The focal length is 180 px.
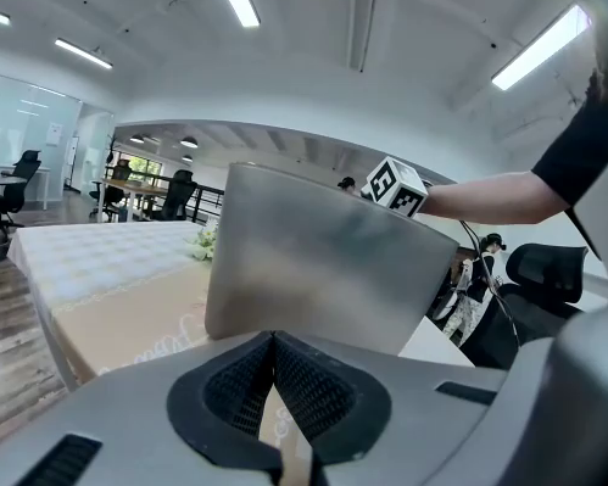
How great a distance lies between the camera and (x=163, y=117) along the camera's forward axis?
9.270ft

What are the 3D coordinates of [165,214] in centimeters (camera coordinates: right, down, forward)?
(-198.5, -41.7, 218.2)

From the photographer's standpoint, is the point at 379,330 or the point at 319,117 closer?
the point at 379,330

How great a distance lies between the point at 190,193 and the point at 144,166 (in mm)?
4033

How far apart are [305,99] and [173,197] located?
104.83 inches

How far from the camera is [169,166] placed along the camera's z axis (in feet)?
16.309

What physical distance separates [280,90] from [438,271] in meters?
3.600

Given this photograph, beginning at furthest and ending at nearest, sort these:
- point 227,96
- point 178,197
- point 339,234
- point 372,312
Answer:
1. point 227,96
2. point 178,197
3. point 372,312
4. point 339,234

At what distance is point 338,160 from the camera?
16.297 ft

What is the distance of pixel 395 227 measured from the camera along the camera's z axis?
0.211 meters

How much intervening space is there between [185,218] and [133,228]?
2308 mm

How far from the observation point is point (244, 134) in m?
4.573

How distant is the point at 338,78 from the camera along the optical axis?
8.246 ft

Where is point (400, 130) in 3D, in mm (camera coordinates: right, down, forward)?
(1621, -1798, 2653)

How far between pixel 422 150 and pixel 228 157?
5.142 meters

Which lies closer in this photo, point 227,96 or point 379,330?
point 379,330

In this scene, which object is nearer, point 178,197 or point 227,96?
point 178,197

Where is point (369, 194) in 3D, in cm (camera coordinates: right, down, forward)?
(12.1, -8.8, 33.0)

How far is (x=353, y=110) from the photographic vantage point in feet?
8.667

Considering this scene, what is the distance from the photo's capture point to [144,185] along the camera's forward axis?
235.9 centimetres

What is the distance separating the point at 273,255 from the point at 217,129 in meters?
5.803

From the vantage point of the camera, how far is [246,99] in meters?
2.688

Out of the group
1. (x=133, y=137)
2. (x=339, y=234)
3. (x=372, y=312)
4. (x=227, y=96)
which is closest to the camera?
(x=339, y=234)
